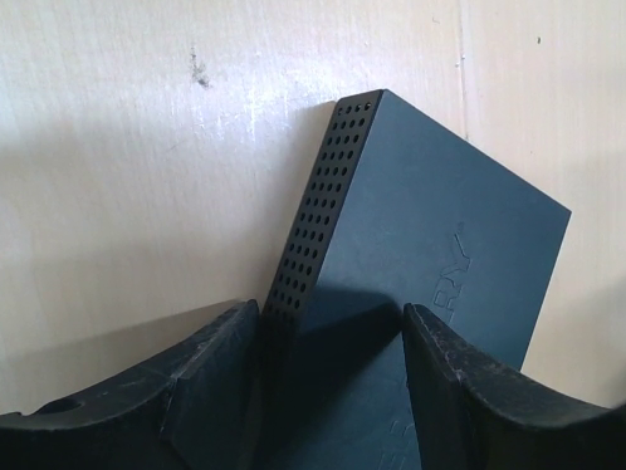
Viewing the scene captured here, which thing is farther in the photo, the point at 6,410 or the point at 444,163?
the point at 444,163

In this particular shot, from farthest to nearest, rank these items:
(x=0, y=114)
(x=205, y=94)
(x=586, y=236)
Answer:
(x=586, y=236), (x=205, y=94), (x=0, y=114)

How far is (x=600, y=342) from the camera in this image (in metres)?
0.241

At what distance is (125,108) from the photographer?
0.129 metres

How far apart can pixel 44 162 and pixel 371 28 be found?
0.339 feet

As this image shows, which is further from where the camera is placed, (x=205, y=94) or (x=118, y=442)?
(x=205, y=94)

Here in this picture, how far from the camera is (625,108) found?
0.229 meters

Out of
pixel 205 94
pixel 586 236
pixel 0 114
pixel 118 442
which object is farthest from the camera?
pixel 586 236

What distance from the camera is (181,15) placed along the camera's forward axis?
13.3 cm

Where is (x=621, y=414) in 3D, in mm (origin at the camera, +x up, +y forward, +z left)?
(-13, 34, -23)

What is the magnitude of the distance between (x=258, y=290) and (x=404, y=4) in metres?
0.106

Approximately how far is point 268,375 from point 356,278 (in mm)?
36

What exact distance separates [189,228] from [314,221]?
0.035 meters

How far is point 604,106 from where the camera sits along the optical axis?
0.724 ft

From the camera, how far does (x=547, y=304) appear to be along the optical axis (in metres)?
0.217

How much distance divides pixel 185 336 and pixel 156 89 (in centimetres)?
6.7

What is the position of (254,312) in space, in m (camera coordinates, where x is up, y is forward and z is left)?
(-0.023, 0.144, 0.017)

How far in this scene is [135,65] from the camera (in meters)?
0.129

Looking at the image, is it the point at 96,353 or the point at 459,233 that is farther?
the point at 459,233

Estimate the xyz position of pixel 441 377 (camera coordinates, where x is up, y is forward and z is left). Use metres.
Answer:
(-0.026, 0.086, -0.023)

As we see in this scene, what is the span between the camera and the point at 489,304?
0.161 m

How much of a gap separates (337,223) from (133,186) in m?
0.054

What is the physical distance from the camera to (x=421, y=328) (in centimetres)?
11.5
